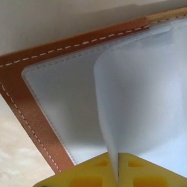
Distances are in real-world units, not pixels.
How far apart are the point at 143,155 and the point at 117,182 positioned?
48 mm

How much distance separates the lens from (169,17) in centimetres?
7.2

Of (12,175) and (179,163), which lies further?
(12,175)

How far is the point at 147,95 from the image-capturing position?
9.1cm

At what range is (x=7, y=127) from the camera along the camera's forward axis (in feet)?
0.378

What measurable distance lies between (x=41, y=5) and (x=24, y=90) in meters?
0.034

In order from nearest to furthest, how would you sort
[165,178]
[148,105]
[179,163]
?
[165,178] < [148,105] < [179,163]

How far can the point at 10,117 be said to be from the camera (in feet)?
0.363

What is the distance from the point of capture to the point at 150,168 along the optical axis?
7.5 cm

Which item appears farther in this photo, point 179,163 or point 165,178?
point 179,163

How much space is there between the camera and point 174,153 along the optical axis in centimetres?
11.2

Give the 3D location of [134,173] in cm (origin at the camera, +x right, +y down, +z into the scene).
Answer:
(1.3, 2.6, 7.2)

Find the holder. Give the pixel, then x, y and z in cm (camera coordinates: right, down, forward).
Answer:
[13, 87], at (-3.1, -0.2, 9.2)

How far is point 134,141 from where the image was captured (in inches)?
4.17

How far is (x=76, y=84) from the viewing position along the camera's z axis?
0.297 feet

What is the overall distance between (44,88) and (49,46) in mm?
18

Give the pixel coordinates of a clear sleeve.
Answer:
(148, 98)

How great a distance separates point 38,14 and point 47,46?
1.2cm

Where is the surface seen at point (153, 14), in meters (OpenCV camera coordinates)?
(0.021, -0.027, 0.073)
